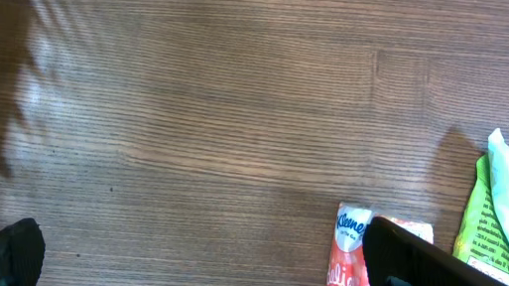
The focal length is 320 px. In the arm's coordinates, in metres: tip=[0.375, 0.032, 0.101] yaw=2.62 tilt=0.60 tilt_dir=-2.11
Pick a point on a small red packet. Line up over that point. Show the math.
Small red packet: pixel (348, 284)
Where the gripper would land: (202, 200)
Error right in the picture ≈ 0.080 m
Error up in the picture ≈ -0.041 m
Picture right, in the arm's axes = (cos(yaw), sin(yaw)) = (cos(2.62), sin(2.62)) = (-0.867, 0.498)
Picture up, in the arm's axes = (-sin(yaw), cos(yaw)) = (-0.498, -0.867)
Move = error right × picture right + error up × picture up = 0.080 × (-0.867, 0.498) + (-0.041) × (-0.498, -0.867) = (-0.049, 0.075) m
Goal = tip + move = (0.375, 0.032) + (-0.049, 0.075) = (0.326, 0.107) m
Length of the move = √((-0.049)² + 0.075²) = 0.090 m
Lined up before the move (within 0.02 m)? 0.090 ≥ 0.02, so no
